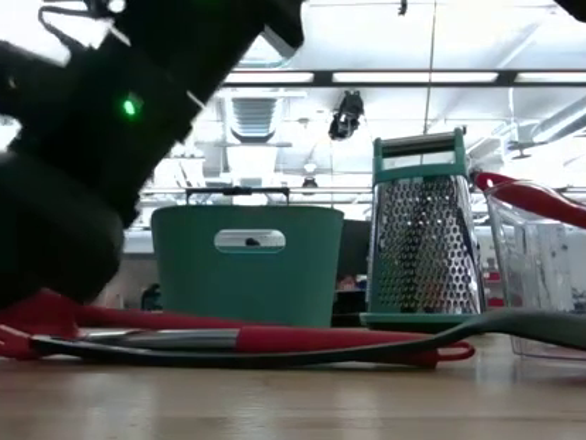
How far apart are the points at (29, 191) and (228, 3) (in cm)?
11.8
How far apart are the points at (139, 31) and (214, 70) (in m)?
0.036
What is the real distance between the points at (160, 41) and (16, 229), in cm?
10.3
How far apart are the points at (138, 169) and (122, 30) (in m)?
0.060
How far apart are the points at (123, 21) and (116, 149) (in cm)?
5.5
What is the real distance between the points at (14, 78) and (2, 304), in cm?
11.5
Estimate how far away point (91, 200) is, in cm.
17.0
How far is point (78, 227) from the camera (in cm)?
15.2
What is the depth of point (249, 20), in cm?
20.6
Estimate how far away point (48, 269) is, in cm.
15.4
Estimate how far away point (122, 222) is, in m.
0.182
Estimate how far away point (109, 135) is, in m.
0.204
